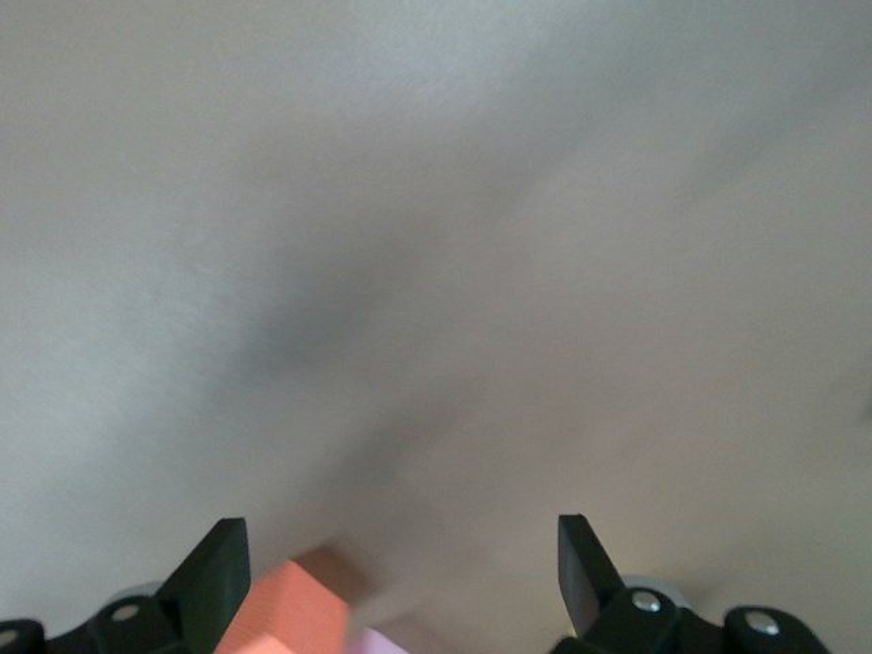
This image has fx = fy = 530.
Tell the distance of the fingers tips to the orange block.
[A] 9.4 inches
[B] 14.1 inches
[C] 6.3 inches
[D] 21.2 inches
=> [A] 9.4 inches
